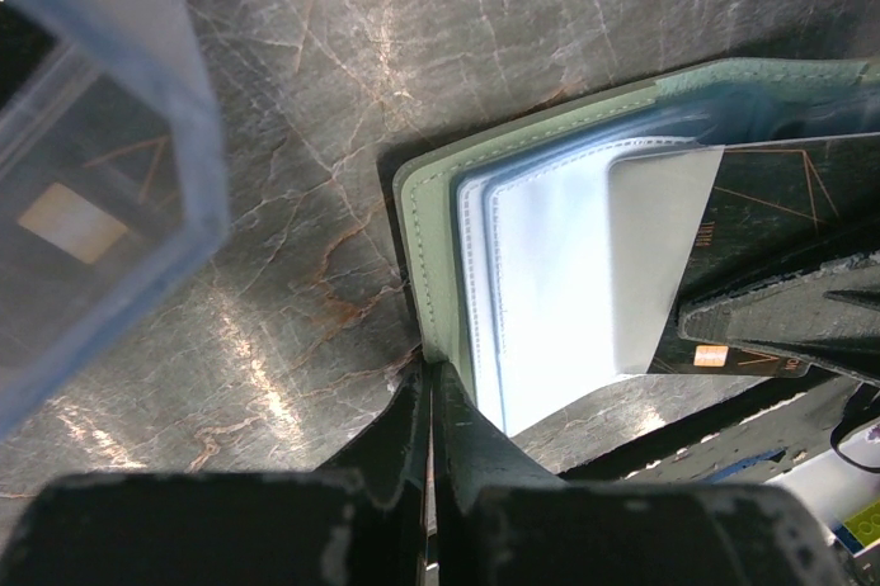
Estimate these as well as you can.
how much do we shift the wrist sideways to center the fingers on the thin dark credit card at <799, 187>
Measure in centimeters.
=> 8.0 centimeters to the right
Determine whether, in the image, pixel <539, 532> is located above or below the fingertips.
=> below
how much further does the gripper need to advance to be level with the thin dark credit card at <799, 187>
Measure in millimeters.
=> 14 millimeters
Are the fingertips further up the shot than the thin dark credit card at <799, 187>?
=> no
